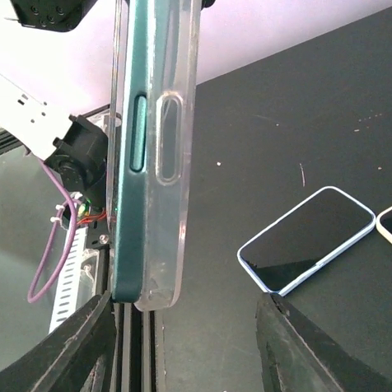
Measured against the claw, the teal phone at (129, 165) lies left.
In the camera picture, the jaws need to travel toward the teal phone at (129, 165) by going up.
